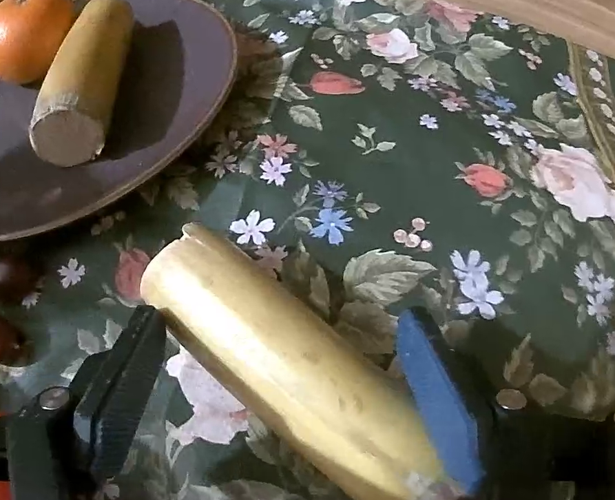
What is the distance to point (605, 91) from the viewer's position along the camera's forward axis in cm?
23.4

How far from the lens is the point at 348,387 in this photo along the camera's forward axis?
0.332 ft

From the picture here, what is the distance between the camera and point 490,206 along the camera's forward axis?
17.0 cm

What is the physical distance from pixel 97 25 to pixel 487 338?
0.221 metres

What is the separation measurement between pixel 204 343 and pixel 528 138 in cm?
18.7

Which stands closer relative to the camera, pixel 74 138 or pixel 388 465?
pixel 388 465

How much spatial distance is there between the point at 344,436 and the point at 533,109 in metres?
0.221

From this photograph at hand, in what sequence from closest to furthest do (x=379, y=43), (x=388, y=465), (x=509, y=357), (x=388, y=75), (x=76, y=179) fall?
(x=388, y=465) < (x=509, y=357) < (x=76, y=179) < (x=388, y=75) < (x=379, y=43)

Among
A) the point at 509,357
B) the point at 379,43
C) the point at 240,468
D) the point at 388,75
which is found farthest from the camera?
the point at 379,43

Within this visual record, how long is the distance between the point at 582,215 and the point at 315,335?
0.144 meters

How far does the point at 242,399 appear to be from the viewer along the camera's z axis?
0.356ft

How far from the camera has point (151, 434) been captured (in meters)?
0.118

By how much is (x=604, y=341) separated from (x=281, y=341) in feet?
0.441

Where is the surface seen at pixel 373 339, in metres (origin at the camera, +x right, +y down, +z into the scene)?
(0.023, 0.030, 0.142)

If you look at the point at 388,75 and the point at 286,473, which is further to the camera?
the point at 388,75

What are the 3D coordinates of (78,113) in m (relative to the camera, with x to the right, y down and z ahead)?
(-0.088, -0.051, 0.141)

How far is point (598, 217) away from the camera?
16.8cm

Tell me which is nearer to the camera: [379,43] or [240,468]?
[240,468]

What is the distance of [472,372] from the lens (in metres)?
0.086

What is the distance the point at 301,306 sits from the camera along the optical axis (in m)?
0.117

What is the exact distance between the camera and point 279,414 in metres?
0.102

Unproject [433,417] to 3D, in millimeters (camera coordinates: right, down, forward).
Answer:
(28, 37, 86)

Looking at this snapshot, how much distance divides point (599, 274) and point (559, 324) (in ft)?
0.118
